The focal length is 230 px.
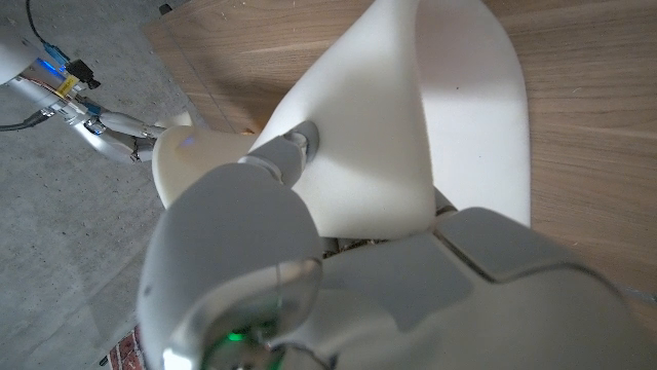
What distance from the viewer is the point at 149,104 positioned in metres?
0.840

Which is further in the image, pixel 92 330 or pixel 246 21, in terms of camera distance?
pixel 92 330

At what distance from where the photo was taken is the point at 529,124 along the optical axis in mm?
266

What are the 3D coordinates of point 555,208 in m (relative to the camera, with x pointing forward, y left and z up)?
(0.315, -0.320, -0.022)

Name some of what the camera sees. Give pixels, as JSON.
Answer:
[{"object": "foam sheet", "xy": [412, 134]}]

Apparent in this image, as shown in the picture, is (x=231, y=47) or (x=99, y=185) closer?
(x=231, y=47)

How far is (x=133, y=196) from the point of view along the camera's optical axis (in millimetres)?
875

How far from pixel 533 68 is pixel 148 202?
1152 millimetres

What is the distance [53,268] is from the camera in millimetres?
763

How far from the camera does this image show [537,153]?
0.926ft

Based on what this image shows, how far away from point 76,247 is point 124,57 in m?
0.619

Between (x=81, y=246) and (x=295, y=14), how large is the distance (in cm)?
100.8

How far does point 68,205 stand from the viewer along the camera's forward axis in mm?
751

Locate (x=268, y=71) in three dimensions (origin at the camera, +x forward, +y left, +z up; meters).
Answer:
(0.501, 0.120, 0.240)

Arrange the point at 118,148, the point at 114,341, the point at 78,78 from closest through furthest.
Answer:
the point at 78,78
the point at 118,148
the point at 114,341

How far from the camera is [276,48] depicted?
43.9 centimetres

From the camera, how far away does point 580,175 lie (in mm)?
272

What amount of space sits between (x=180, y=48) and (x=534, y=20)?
0.818m
